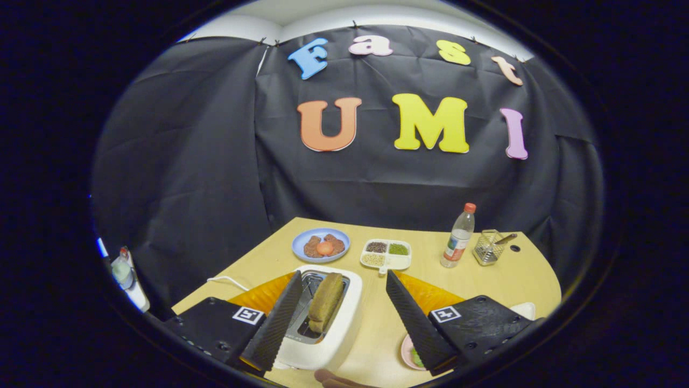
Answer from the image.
Please identify which of the red cap at (470, 208) and the light blue round plate at (302, 243) is nearest the camera.
1: the red cap 2: the light blue round plate
1
Find which of the white divided tray at (397, 263) and the surface at (384, 226) lies farther from the camera.
1: the white divided tray at (397, 263) 2: the surface at (384, 226)
2
If you stretched a string from the red cap at (470, 208) straight to the white divided tray at (397, 263), how long would it be?
1: 6.3 centimeters 2: 13.2 centimeters 3: 27.4 centimeters 4: 3.0 centimeters
3
Please tell me the depth of the surface at (251, 165) as seen from the camera.
1: 131.8 centimeters 2: 78.2 centimeters
2
